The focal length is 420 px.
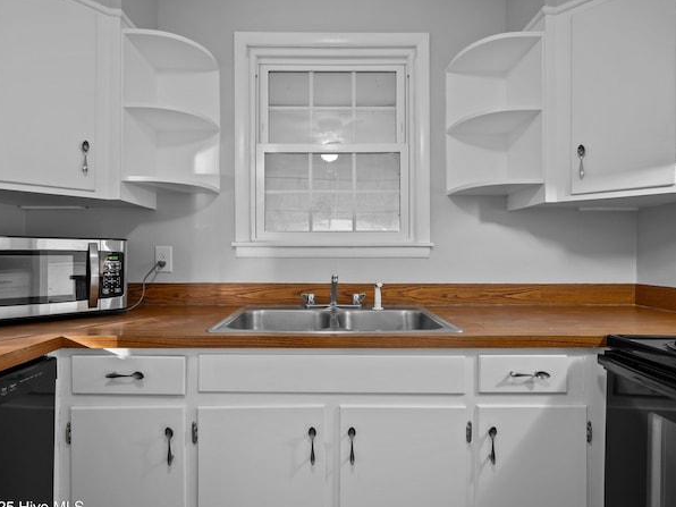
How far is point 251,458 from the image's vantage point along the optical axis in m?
1.33

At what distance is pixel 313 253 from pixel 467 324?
0.82 meters

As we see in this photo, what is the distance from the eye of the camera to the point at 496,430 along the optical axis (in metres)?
1.34

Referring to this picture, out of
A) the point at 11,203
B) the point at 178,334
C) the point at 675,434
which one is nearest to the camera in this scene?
the point at 675,434

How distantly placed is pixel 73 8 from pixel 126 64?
0.24 metres

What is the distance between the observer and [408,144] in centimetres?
208

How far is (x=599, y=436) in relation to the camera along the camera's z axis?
1.33 m

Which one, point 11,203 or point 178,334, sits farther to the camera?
point 11,203

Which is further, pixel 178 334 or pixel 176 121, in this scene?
pixel 176 121

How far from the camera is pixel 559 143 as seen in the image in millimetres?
1705

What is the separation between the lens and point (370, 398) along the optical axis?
1.34 m

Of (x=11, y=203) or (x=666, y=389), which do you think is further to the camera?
(x=11, y=203)

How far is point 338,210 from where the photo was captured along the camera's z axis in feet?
6.91

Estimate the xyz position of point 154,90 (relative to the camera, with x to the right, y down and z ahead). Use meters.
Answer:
(-0.86, -0.76, 1.94)

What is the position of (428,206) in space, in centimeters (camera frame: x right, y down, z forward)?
(44, -23, 204)

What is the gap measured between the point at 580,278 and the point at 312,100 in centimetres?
159

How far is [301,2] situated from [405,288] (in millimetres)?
1491

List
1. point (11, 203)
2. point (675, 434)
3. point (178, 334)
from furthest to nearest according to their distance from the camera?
1. point (11, 203)
2. point (178, 334)
3. point (675, 434)

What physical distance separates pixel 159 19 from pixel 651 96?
2144 millimetres

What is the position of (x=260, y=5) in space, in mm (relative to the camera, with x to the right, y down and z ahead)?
(-382, -1216, 2055)

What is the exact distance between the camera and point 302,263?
2043mm

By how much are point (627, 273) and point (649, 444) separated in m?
1.14

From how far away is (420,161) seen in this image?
2.05 meters
